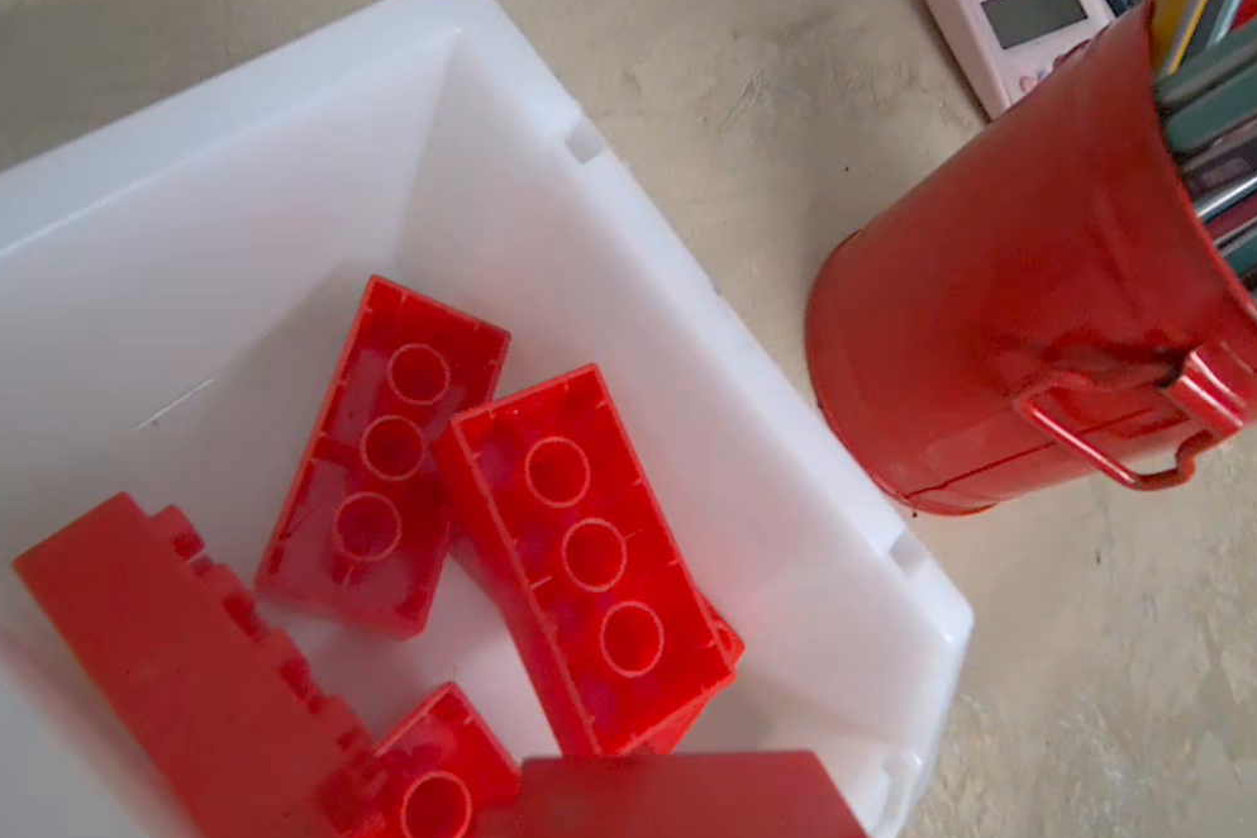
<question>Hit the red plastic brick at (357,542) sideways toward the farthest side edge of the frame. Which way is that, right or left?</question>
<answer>right</answer>
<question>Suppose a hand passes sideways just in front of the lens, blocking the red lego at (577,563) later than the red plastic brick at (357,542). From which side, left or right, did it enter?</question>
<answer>left</answer>
